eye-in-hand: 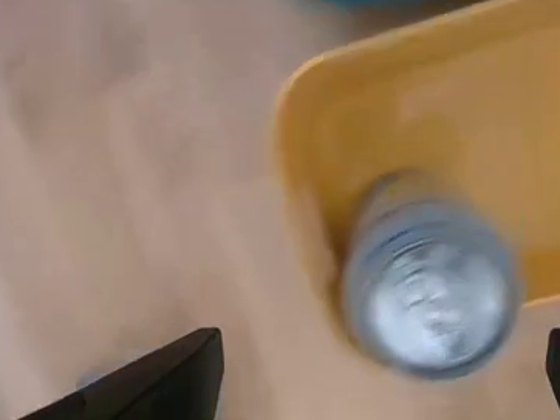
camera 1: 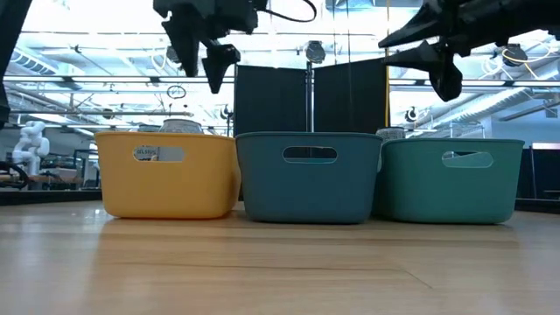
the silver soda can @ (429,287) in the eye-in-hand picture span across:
0.062m
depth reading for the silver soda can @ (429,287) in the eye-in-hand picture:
0.171m
